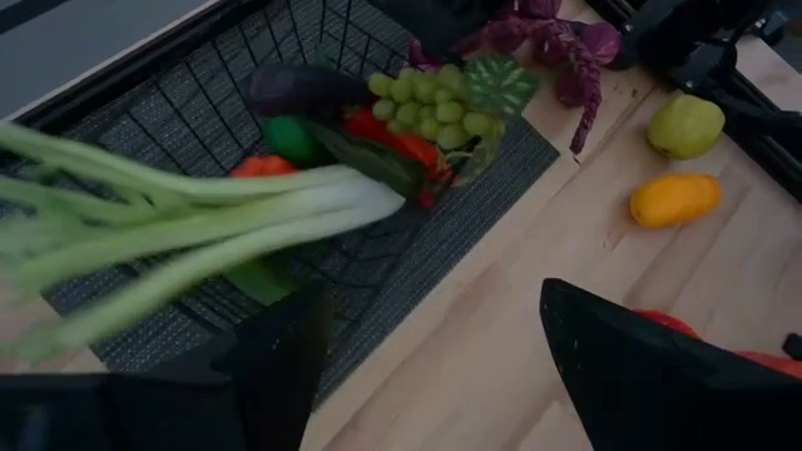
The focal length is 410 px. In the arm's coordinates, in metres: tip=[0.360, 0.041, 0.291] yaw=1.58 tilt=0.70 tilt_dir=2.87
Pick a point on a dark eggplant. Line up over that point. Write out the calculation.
Dark eggplant: pixel (288, 89)
Spot straight below the gripper: (345, 347)
Offset right in the image ≈ -0.062 m
Offset up in the image ≈ 0.184 m
Image right, in the arm's axes = (cos(yaw), sin(yaw)) = (cos(1.58), sin(1.58)) = (-0.009, 1.000)
Image up, in the arm's axes = (-sin(yaw), cos(yaw)) = (-1.000, -0.009)
Move = offset right × image right + offset up × image up = -0.062 × (-0.009, 1.000) + 0.184 × (-1.000, -0.009) = (-0.183, -0.064) m
New position = tip + move = (0.360, 0.041) + (-0.183, -0.064) = (0.177, -0.023) m
Distance to move = √((-0.183)² + (-0.064)²) = 0.194 m
Lined up already (within 0.02 m)? 0.194 ≥ 0.02, so no
